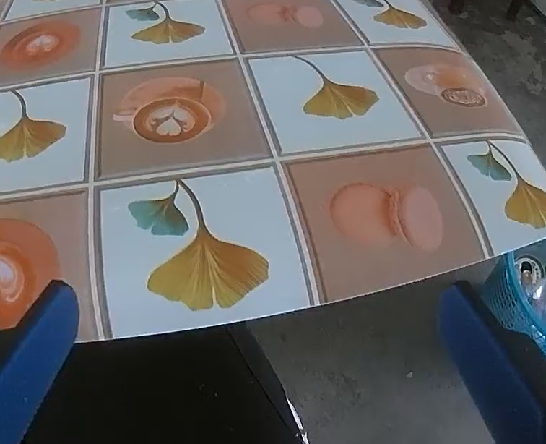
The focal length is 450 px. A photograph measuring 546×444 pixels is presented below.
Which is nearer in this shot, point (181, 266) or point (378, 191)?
point (181, 266)

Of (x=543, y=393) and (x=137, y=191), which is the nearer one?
(x=543, y=393)

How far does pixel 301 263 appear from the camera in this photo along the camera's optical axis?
0.198 m

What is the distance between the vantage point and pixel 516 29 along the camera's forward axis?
1257mm

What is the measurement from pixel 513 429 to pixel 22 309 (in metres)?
0.185

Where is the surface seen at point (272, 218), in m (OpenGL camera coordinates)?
(0.000, 0.002, -0.208)

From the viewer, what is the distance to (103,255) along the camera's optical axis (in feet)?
0.619

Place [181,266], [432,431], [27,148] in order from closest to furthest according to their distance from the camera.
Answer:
1. [181,266]
2. [27,148]
3. [432,431]

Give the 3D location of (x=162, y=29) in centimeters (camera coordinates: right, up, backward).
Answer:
(-8.0, 13.9, -29.4)

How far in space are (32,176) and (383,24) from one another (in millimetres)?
279

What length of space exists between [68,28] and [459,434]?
70.6cm

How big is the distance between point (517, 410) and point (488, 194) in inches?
7.06

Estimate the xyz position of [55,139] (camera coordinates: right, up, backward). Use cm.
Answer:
(-12.2, 4.4, -22.4)

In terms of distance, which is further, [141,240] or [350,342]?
[350,342]

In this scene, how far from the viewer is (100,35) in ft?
0.934

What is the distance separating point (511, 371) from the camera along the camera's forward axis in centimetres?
7.6

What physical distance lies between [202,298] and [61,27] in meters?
0.246

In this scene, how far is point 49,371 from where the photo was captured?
93 millimetres

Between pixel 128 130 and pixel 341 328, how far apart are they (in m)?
0.516

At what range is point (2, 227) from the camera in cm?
18.9

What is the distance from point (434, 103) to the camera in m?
0.267

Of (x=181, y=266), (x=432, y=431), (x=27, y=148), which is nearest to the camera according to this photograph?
(x=181, y=266)

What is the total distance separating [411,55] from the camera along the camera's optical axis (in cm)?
29.8
